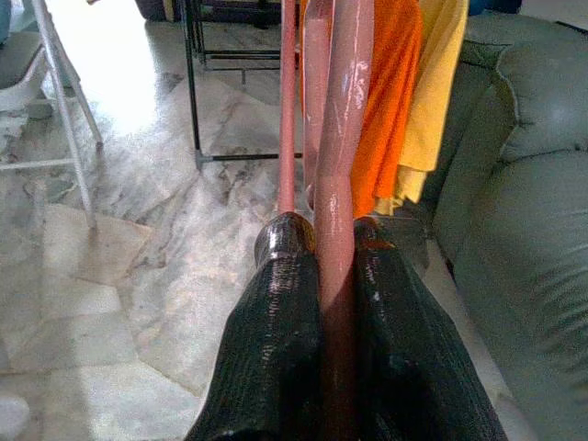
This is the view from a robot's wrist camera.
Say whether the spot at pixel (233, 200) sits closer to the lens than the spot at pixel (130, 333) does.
no
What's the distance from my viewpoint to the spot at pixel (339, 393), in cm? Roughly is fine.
7
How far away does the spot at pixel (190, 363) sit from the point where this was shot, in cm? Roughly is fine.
78
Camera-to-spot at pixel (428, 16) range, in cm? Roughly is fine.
58
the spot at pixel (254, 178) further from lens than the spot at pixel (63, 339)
yes
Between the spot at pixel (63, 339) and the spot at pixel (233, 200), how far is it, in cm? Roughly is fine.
54
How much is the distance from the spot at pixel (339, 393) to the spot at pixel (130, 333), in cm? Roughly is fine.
86
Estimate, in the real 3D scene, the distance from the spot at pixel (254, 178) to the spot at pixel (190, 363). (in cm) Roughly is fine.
59
